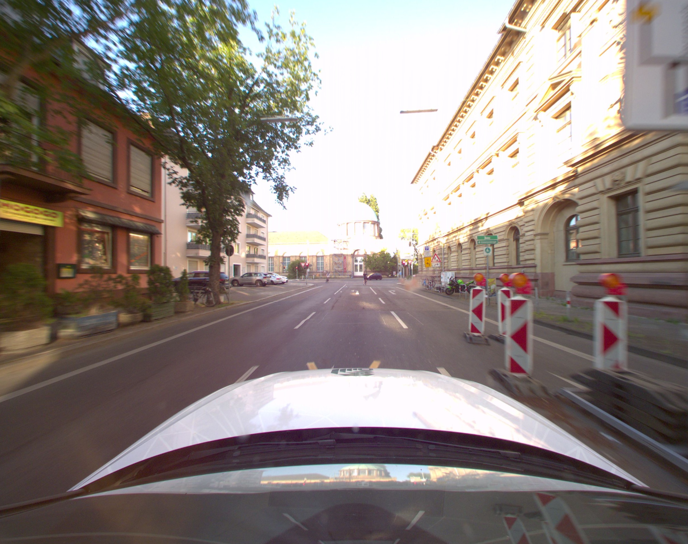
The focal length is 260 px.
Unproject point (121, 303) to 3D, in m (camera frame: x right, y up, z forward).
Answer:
(-6.63, -0.95, 7.49)

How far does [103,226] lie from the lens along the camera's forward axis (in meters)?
10.4

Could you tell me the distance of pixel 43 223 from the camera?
819cm

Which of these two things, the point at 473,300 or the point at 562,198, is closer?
the point at 473,300

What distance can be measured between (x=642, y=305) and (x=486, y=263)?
509 inches

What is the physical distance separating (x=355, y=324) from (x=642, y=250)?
920cm

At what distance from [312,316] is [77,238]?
9062mm

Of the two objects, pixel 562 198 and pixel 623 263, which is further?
pixel 562 198

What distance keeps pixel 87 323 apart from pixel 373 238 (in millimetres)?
71129

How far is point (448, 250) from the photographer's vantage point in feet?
96.5

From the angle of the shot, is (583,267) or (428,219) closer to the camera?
(583,267)

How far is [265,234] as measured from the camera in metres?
41.8

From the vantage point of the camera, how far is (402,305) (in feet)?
40.3

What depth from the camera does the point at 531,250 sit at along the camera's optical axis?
47.8ft

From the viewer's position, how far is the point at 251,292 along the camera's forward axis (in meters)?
21.9

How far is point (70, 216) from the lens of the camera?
9198mm

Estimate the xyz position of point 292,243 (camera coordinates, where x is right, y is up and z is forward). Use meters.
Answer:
(-16.16, 7.61, 74.22)

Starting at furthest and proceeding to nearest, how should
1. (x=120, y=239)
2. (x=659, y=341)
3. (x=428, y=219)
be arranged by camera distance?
(x=428, y=219), (x=120, y=239), (x=659, y=341)

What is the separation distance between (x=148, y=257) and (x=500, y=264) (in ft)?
70.6

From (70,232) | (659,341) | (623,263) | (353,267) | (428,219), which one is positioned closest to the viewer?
(659,341)

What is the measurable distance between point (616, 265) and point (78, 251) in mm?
19021

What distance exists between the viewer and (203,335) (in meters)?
6.97

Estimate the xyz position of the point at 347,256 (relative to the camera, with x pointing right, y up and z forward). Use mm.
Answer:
(-387, 3808, 72111)
